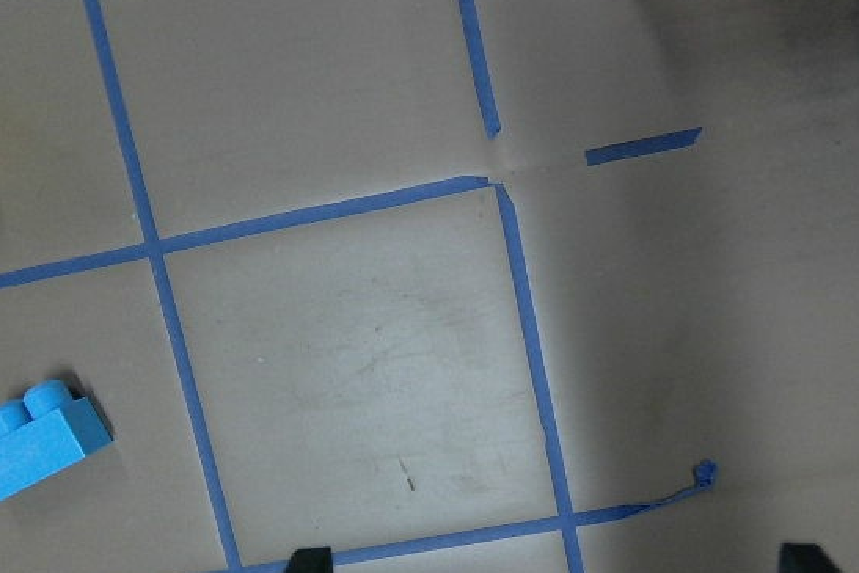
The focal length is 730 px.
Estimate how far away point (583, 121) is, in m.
0.461
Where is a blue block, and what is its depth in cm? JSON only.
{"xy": [43, 445], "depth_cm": 47.9}
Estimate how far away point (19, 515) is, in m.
0.523
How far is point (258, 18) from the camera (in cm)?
46.5
